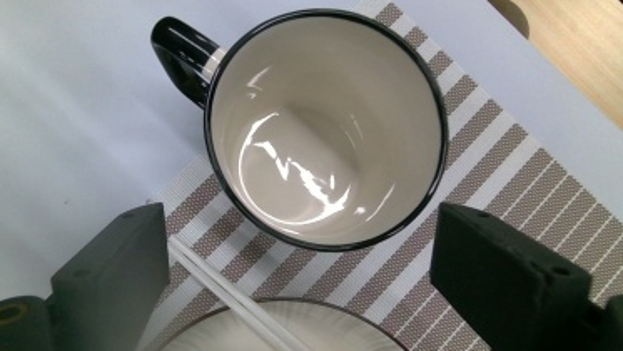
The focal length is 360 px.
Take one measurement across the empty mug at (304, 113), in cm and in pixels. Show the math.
Real size ≈ 8.5 cm
Endpoints: (210, 160), (420, 57)
Size in the image = sqrt((420 - 210)^2 + (160 - 57)^2) = 234 px
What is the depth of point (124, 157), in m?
0.22
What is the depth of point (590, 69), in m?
0.27
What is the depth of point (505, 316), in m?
0.07
